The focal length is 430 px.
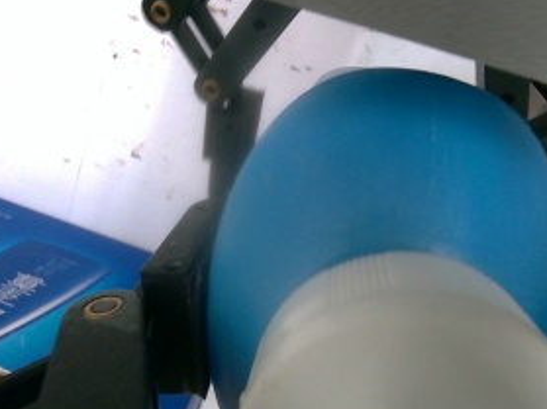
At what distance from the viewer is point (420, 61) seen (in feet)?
0.998

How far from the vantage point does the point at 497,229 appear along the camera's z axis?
2.66 inches

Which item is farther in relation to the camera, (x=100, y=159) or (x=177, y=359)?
(x=100, y=159)

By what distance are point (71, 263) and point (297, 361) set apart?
0.993 ft

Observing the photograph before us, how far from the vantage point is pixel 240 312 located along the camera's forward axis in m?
0.076

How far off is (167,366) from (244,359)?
16 mm

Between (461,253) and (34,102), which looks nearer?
(461,253)

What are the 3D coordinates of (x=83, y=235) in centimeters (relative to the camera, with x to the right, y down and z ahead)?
(-15.3, 2.5, 35.8)

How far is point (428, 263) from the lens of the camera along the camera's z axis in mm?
60

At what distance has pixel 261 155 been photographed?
0.266ft

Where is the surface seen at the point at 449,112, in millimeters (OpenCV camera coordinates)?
(31, -16, 72)

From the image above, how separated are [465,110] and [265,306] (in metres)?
0.049

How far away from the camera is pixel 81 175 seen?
36.0cm

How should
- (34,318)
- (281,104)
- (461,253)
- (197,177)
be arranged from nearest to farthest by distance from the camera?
(461,253)
(34,318)
(281,104)
(197,177)

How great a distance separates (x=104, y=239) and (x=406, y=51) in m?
0.282

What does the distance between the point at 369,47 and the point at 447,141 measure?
26.4 centimetres

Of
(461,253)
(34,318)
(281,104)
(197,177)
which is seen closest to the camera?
(461,253)

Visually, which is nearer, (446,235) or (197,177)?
(446,235)

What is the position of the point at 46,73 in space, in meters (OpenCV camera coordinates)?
(-0.175, -0.102, 0.342)

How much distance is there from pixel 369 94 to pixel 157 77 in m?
0.288

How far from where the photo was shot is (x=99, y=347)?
0.215 feet

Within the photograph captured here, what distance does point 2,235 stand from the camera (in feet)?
1.054

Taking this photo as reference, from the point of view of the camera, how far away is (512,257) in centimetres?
6.8
